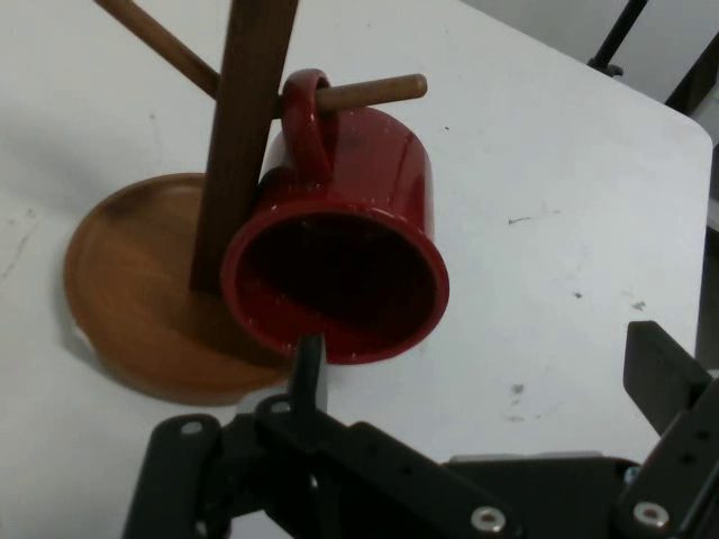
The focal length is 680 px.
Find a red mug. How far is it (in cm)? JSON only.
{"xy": [333, 257], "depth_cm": 36.9}
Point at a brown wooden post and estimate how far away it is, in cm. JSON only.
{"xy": [261, 23], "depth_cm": 24.0}
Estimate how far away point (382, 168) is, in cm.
29.0
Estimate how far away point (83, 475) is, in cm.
30.6
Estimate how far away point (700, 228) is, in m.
0.56
